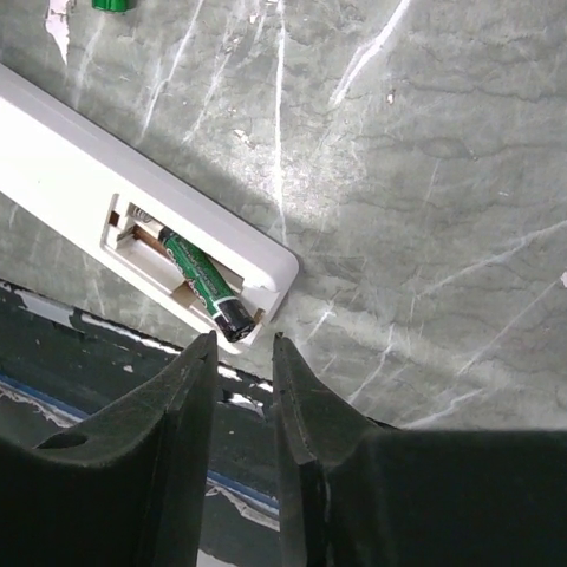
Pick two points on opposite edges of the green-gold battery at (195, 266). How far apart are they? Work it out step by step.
Physical size ≈ 4.2 cm
Edges: (168, 228), (245, 335)
Size in the image = √((245 - 168)² + (335 - 228)²) = 132 px
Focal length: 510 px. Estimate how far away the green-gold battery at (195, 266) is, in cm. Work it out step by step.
Distance from the camera = focal length × physical size / size in the image = 510 × 4.2 / 132 = 16.2 cm
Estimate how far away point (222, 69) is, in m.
0.152
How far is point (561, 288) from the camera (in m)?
0.138
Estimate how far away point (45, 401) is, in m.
0.262
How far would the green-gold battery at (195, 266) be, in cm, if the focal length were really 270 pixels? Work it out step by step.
Distance from the camera = focal length × physical size / size in the image = 270 × 4.2 / 132 = 8.6 cm
